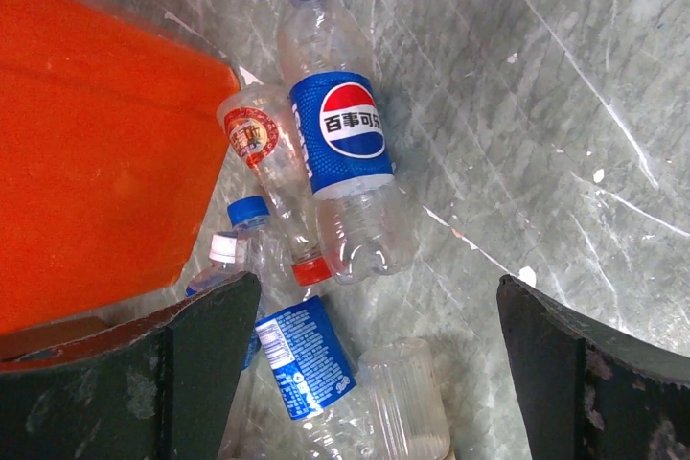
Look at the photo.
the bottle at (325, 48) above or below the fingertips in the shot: above
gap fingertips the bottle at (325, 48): 20.4 cm
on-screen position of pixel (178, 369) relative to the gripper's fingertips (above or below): below
